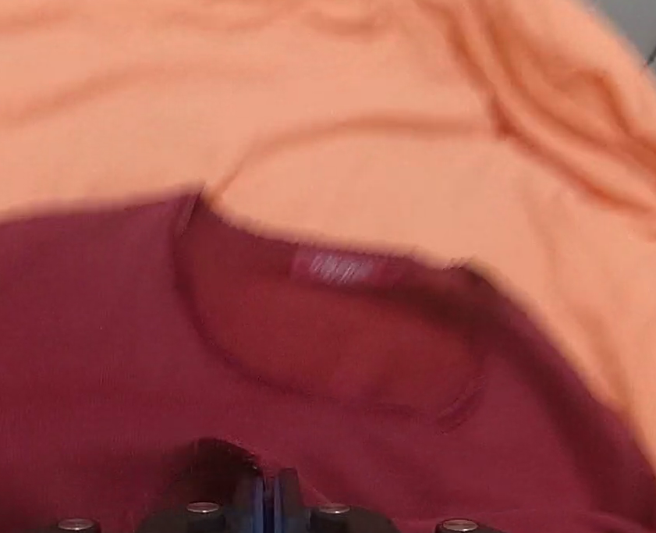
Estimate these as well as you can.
### Guess how far the point at 512,368 is from the lens. Report lengths in inches.
The depth is 11.9 inches.

### From the small dark red long-sleeved shirt at pixel 75,367, how far is the orange bed sheet at pixel 28,63? Report lengths in inches.
Just about 11.1 inches.

### Tell me the distance from the camera to the orange bed sheet at pixel 28,63. Report lengths in inches.
It's roughly 14.7 inches from the lens.

### Which has more distance from the camera: the small dark red long-sleeved shirt at pixel 75,367 or the point at 542,328?
It would be the point at 542,328.

### For my depth test, please say which of the point at 363,47 and the point at 338,175 is the farther object.
Looks like the point at 363,47.

### The point at 17,411 vs the point at 553,301: is the first one nearer the camera? Answer yes or no.
yes

### What's the z-distance of the point at 468,410 from the camera? Report lengths in inches.
Roughly 11.0 inches from the viewpoint.

